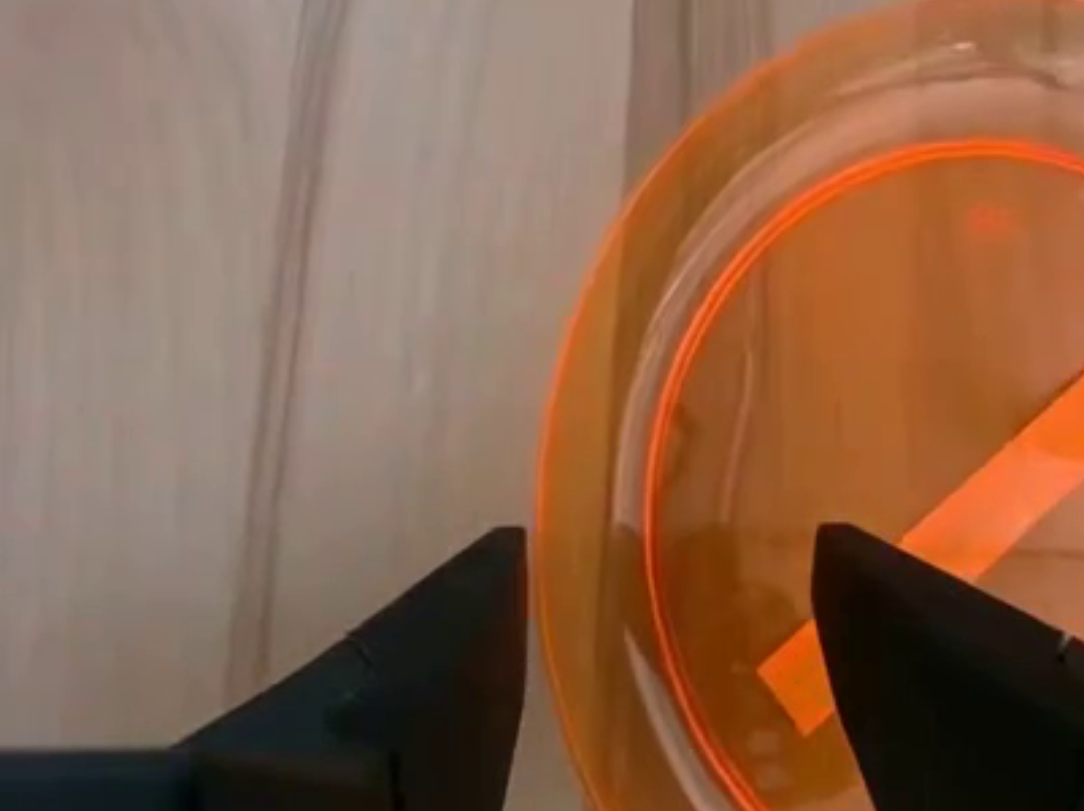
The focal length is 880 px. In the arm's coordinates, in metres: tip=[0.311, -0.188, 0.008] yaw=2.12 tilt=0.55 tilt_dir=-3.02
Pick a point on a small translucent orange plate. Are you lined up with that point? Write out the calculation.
Small translucent orange plate: pixel (985, 441)
Where the gripper would land: (652, 574)
Offset right in the picture ≈ 0.050 m
Offset up in the picture ≈ 0.019 m
Picture right, in the arm's axes = (cos(yaw), sin(yaw)) = (cos(2.12), sin(2.12)) = (-0.522, 0.853)
Picture up, in the arm's axes = (-sin(yaw), cos(yaw)) = (-0.853, -0.522)
Move = offset right × picture right + offset up × picture up = 0.050 × (-0.522, 0.853) + 0.019 × (-0.853, -0.522) = (-0.042, 0.033) m
Goal = tip + move = (0.311, -0.188) + (-0.042, 0.033) = (0.269, -0.155) m
Length of the move = √((-0.042)² + 0.033²) = 0.053 m
Lined up (within 0.02 m)? 0.053 ≥ 0.02, so no
